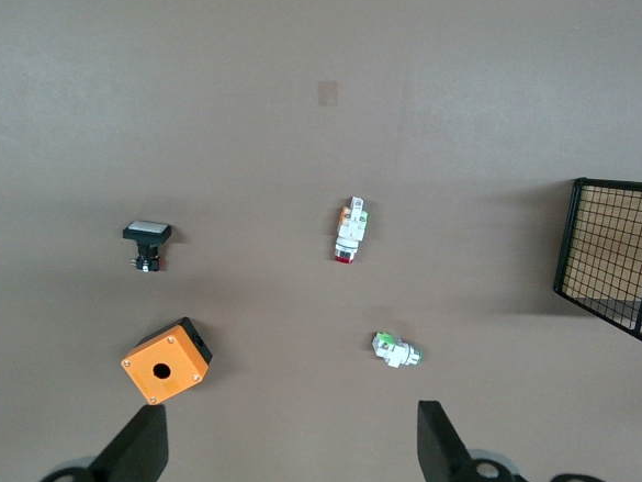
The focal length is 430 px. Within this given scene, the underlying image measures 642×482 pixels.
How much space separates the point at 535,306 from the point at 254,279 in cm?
38.9

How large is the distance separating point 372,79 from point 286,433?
1.641 feet

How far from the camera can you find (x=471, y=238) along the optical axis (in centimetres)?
56.3

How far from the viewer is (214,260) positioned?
0.560 meters

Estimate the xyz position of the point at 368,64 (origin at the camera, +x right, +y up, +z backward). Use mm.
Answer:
(57, 212, -515)

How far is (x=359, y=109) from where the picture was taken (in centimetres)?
52.6

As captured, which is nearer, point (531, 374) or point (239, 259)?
point (239, 259)

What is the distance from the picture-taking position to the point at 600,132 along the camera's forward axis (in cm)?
53.9

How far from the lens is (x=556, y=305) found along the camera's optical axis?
0.585 meters

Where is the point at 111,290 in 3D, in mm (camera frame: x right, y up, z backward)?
(-280, -66, -564)

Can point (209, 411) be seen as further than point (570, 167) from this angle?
Yes

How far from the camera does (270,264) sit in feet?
1.847

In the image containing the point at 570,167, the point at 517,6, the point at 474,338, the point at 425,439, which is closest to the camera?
the point at 425,439

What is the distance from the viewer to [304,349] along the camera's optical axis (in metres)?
0.589

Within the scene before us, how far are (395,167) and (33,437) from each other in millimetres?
640

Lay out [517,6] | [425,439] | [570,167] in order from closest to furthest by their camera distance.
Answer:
[425,439] → [517,6] → [570,167]

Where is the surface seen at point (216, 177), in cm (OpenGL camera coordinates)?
(-13.1, 8.0, -53.8)

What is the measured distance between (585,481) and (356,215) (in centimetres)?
43.4

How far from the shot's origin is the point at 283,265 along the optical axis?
56.4 centimetres

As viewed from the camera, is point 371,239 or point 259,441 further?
point 259,441

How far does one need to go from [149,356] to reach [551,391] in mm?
562

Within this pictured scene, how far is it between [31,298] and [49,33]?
1.091 feet

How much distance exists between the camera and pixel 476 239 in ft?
1.848
